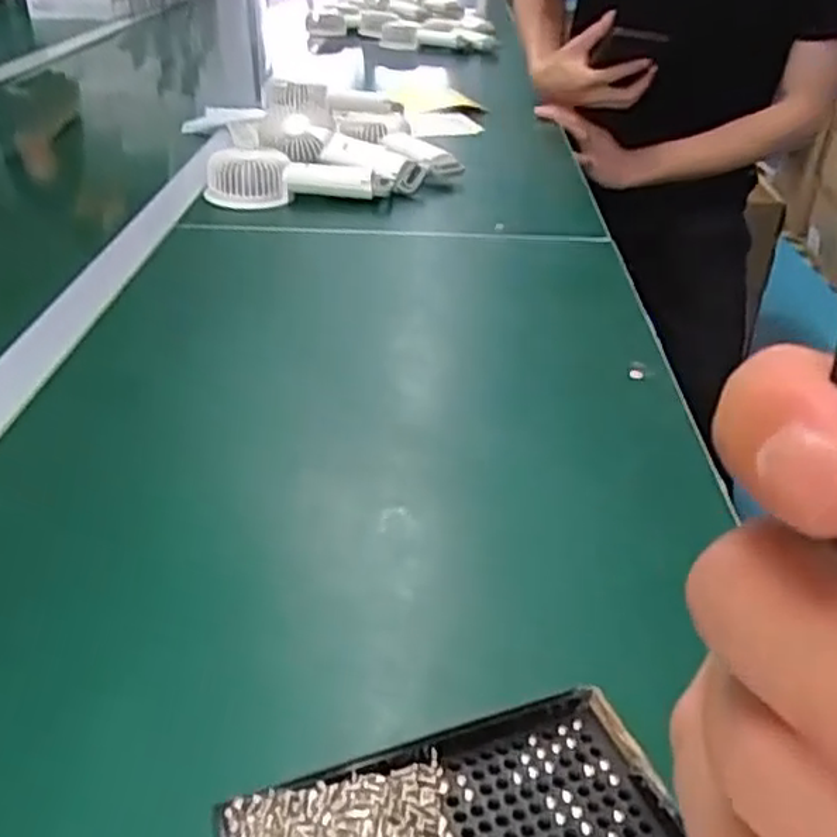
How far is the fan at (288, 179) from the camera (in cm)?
83.4
